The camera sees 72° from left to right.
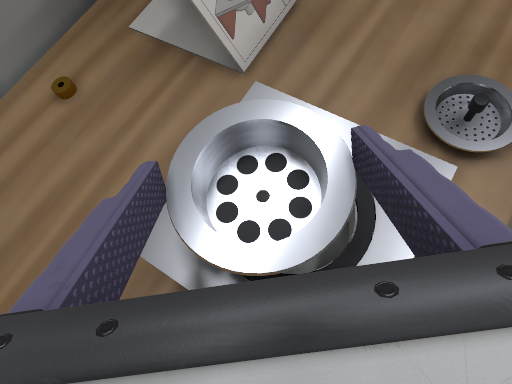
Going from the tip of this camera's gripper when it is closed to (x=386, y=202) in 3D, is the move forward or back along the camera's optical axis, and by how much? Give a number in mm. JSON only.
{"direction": "back", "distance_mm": 55}

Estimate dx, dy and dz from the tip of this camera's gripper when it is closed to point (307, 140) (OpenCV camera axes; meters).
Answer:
(0.032, -0.015, 0.011)

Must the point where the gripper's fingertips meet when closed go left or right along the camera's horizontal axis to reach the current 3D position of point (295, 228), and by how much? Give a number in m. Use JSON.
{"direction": "right", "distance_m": 0.025}

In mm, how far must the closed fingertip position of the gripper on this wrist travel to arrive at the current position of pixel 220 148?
37

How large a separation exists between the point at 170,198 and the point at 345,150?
0.107 m

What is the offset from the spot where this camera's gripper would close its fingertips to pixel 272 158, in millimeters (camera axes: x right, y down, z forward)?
(12, -6, 36)

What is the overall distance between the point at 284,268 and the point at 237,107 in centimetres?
10.8

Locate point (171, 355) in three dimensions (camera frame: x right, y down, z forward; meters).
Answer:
(-0.016, 0.030, 0.065)

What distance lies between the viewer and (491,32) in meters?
0.407

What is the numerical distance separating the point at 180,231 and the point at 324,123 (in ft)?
0.355

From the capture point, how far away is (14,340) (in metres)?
0.076

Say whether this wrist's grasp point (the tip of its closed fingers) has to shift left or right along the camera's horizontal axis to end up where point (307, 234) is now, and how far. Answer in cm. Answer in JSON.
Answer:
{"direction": "right", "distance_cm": 2.8}

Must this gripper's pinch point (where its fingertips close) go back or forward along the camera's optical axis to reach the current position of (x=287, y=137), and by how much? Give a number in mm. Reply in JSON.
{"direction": "forward", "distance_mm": 25}

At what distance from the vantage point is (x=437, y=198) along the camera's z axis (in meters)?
0.116

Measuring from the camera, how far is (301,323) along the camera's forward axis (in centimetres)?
6.7

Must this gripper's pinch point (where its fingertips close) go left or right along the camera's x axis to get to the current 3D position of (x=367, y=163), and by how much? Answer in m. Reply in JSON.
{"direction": "right", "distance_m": 0.055}

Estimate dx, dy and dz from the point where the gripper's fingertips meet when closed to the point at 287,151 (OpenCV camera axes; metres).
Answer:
(0.022, -0.011, 0.037)

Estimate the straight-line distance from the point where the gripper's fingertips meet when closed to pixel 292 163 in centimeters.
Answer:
4.2

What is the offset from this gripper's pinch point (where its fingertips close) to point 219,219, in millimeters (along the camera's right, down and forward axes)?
(-24, 35, 23)

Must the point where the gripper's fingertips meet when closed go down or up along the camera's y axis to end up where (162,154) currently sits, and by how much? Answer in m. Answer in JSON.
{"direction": "up", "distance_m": 0.026}
